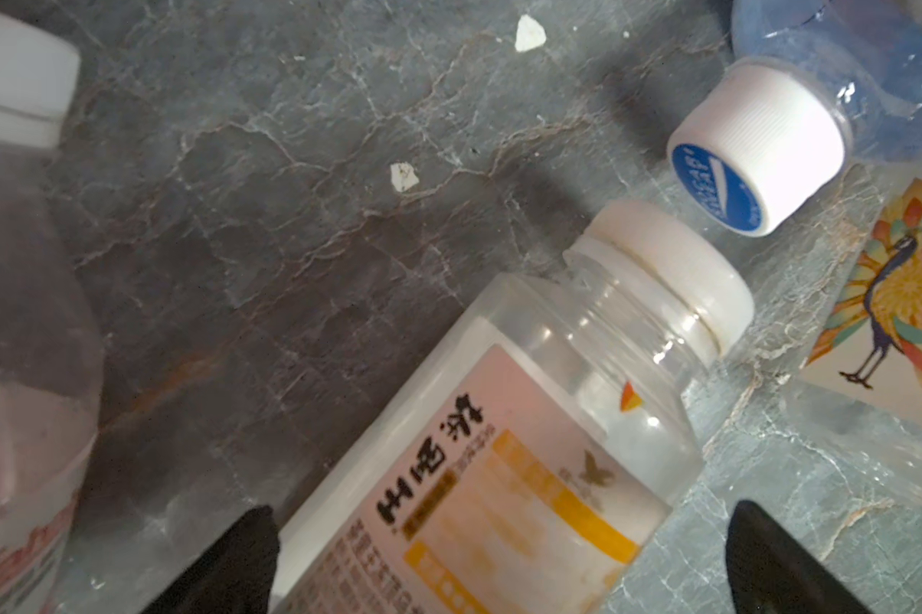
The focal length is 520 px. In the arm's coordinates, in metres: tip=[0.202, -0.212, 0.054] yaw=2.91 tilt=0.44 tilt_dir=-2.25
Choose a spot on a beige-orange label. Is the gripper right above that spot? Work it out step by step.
Beige-orange label: at (536, 419)
Where the gripper would land: (497, 538)
Error right in the picture ≈ 0.006 m
Error up in the picture ≈ 0.024 m
Picture right, in the arm's axes = (cos(yaw), sin(yaw)) = (cos(2.91), sin(2.91)) = (-0.973, 0.230)
Picture up, in the arm's axes = (-sin(yaw), cos(yaw)) = (-0.230, -0.973)
Move = error right * picture right + error up * picture up = 0.006 * (-0.973, 0.230) + 0.024 * (-0.230, -0.973) = (-0.011, -0.022) m
New position = tip + move = (0.202, -0.212) + (-0.011, -0.022) = (0.191, -0.234) m
Length of the move = sqrt((-0.011)^2 + (-0.022)^2) = 0.025 m
Lined up (within 0.02 m)? 0.025 >= 0.02, so no
